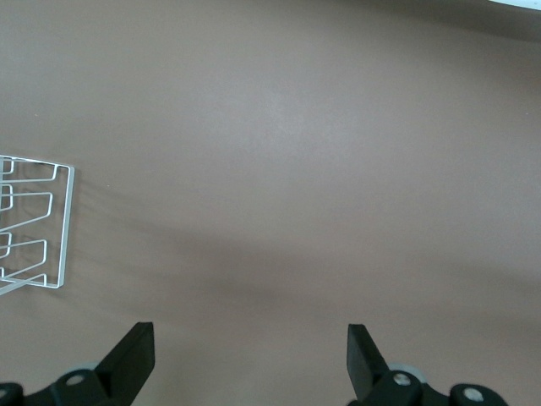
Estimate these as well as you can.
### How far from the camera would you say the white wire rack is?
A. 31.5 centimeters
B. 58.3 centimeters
B

